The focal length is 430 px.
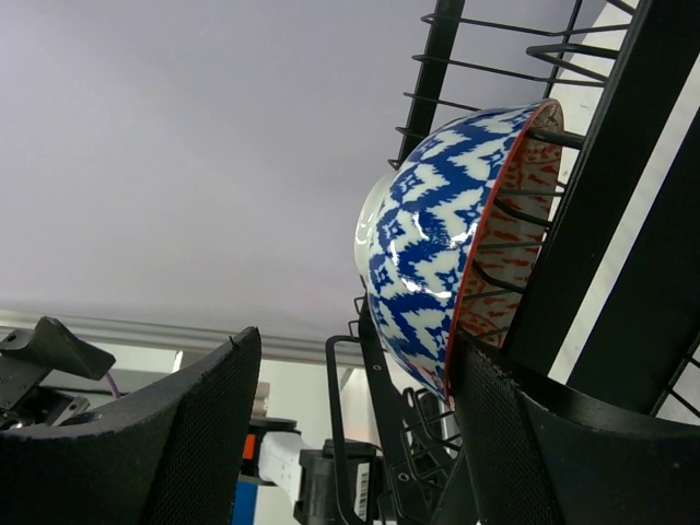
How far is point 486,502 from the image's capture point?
10.0 cm

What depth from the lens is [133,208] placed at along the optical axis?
0.538 metres

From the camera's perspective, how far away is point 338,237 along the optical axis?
59.1cm

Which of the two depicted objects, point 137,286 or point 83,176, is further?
point 137,286

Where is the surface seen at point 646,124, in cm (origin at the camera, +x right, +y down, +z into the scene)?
(6.7, -3.4, 9.8)

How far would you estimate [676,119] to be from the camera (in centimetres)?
21.2

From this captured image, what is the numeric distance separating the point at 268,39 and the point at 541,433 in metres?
0.391

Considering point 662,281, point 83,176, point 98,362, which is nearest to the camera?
point 662,281

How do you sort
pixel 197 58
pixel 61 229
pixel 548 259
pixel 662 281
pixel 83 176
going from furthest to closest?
pixel 61 229
pixel 83 176
pixel 197 58
pixel 662 281
pixel 548 259

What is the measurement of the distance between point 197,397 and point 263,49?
36.9 centimetres

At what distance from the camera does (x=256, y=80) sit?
400mm

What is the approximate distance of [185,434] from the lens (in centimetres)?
7.9

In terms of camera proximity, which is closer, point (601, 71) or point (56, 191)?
point (601, 71)

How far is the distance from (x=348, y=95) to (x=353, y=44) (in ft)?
0.165

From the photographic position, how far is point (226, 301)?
28.22 inches

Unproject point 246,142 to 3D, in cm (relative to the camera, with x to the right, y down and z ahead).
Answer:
(-12.0, -13.5, 45.8)

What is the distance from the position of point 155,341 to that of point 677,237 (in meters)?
0.780

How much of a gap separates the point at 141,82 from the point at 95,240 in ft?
0.913

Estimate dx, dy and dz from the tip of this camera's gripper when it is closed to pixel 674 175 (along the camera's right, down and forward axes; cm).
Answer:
(11.3, -5.1, 0.1)

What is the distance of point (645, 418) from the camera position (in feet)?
0.225

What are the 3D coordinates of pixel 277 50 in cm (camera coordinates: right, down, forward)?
(-7.2, -19.4, 37.8)

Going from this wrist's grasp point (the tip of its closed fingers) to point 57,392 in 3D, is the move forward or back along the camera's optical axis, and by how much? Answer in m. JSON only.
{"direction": "forward", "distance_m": 0.185}

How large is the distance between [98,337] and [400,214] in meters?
0.782

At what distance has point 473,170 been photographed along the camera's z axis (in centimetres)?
11.5

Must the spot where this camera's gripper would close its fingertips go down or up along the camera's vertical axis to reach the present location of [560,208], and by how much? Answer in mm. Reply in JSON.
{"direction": "up", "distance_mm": 34}

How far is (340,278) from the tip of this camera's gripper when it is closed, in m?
0.522
